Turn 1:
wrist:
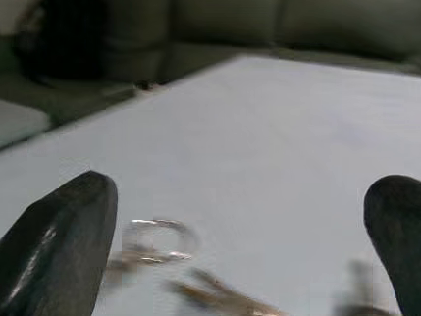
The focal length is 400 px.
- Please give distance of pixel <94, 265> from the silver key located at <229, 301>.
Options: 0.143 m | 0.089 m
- 0.143 m
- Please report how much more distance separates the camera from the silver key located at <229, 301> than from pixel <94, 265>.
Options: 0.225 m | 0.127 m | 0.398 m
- 0.127 m
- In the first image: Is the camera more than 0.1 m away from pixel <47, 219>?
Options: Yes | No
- No
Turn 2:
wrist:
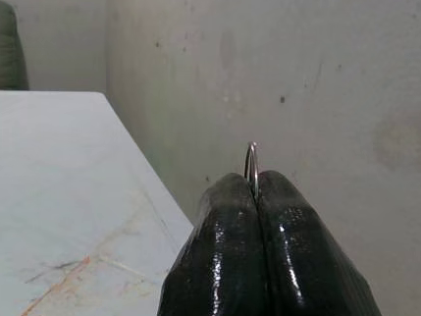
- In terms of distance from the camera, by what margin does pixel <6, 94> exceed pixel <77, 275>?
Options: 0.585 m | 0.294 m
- 0.585 m
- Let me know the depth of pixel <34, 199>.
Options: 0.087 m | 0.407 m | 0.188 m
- 0.407 m
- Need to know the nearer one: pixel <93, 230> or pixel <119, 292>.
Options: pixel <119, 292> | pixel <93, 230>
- pixel <119, 292>
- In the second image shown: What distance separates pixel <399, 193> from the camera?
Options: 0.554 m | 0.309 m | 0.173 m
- 0.309 m
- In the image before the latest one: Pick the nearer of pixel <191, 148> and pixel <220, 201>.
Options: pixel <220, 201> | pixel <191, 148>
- pixel <220, 201>
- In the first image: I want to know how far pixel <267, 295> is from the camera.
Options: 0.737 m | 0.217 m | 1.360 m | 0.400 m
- 0.217 m
